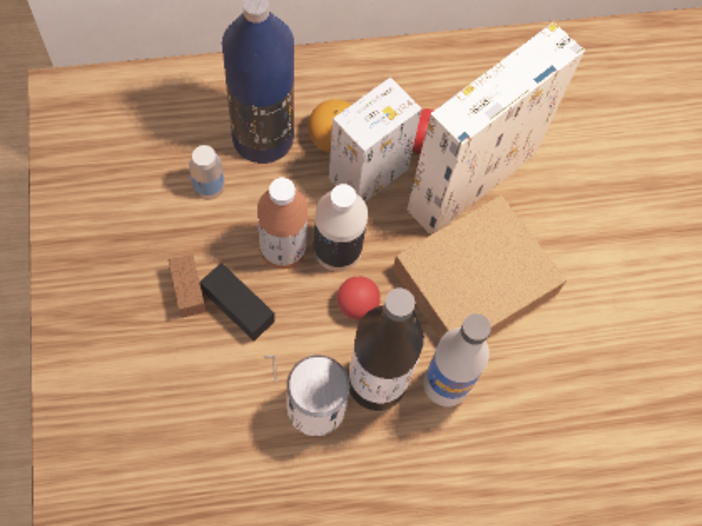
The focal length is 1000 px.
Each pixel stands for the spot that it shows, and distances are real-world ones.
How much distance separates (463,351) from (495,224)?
0.263 metres

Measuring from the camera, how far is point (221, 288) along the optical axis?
1287mm

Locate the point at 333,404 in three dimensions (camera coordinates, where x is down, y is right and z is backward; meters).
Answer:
(0.163, -0.020, -1.163)

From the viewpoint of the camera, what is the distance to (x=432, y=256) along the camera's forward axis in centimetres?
130.1

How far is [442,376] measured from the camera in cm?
118.6

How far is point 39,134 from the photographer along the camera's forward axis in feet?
4.580

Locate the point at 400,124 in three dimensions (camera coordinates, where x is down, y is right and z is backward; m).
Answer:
(-0.173, 0.062, -1.239)

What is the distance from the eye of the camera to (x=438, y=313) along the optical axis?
127.3 cm

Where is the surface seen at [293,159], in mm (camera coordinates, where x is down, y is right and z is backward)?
(-146, -81, -1402)

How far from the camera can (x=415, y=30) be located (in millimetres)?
1773

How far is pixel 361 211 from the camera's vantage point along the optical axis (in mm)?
1236

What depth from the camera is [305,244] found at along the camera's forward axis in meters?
1.311

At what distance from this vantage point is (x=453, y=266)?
1.298 meters

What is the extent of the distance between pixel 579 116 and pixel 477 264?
0.315 metres
